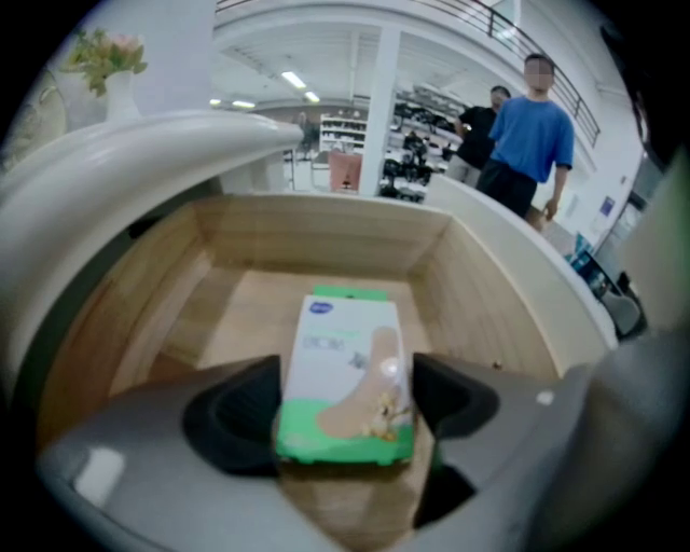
Along the viewing direction, how far away is the small white-and-green cardboard box seen at (343, 356)?
83 millimeters

How far back from the lens is pixel (284, 217)?
137 millimeters

What depth would a depth sensor at the camera report for pixel (304, 287)?
157 millimeters

Please report the distance between the lens and pixel (431, 246).
153 millimeters

Is it the case that pixel (408, 150) is closer to the camera than pixel (392, 267)?
no

